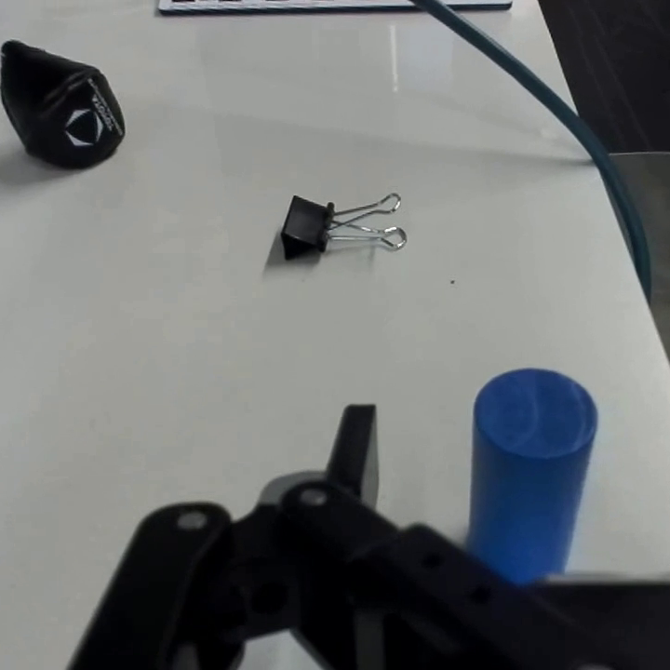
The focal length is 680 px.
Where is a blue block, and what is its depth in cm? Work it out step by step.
Location: (532, 479)
Edge pixels: (472, 472), (584, 479)
Span in the image = √((584 − 472)² + (479 − 472)²) = 112 px
Real span ≈ 2.7 cm
Depth = focal length × real span / span in the image = 680 × 2.7 / 112 = 16.4 cm
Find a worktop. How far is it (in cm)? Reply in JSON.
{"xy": [142, 390], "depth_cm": 26.0}
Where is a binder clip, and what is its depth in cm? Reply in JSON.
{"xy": [306, 227], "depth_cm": 32.0}
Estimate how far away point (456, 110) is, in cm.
44.4
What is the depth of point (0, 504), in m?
0.223
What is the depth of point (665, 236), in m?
1.974
